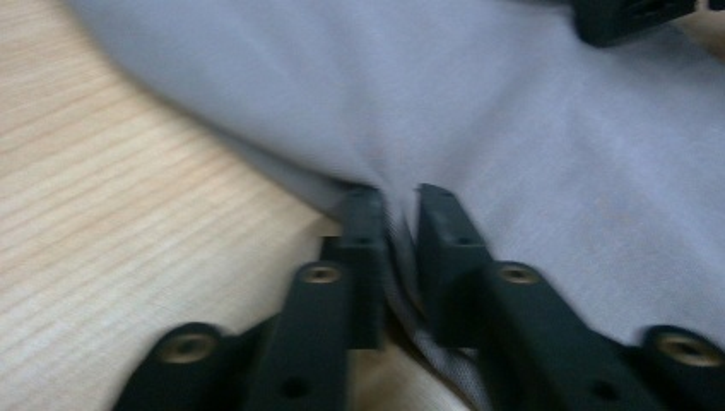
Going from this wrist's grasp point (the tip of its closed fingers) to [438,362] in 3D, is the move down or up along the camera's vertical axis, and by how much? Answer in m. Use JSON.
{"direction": "down", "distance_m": 0.027}

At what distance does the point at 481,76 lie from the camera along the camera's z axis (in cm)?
14.7

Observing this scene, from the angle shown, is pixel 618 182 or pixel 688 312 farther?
pixel 618 182

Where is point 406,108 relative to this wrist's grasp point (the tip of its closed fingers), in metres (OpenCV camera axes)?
(0.006, -0.041, 0.016)

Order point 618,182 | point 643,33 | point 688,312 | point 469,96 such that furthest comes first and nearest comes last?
point 643,33 → point 469,96 → point 618,182 → point 688,312

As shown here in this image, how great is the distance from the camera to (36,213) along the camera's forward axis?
4.30 inches

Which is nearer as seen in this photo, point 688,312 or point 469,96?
point 688,312

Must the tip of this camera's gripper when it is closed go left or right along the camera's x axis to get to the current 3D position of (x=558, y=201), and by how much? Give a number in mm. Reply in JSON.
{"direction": "right", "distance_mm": 50}

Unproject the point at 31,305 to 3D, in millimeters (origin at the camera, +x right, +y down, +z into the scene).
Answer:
(-87, 26, 97)

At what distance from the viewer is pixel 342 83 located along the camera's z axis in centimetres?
13.2

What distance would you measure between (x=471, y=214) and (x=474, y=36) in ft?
0.32

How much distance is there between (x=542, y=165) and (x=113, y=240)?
5.26 inches

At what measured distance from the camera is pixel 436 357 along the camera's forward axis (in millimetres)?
83

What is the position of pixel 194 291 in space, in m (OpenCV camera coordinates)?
(-0.047, 0.024, 0.102)

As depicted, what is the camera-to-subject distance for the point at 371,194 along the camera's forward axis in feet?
0.32

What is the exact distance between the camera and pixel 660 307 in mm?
98

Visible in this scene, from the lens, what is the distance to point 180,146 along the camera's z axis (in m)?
0.12

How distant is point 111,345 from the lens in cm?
9.4

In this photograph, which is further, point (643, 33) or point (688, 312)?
point (643, 33)

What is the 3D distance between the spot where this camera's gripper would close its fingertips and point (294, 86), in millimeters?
60

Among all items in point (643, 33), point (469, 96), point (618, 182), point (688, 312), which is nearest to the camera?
point (688, 312)

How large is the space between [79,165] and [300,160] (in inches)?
2.92

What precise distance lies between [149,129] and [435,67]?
108 mm

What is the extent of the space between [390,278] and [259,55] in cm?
9.4

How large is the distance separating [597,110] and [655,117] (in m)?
0.03

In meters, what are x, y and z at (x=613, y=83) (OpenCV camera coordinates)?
(0.107, -0.052, 0.157)

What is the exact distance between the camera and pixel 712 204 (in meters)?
0.12
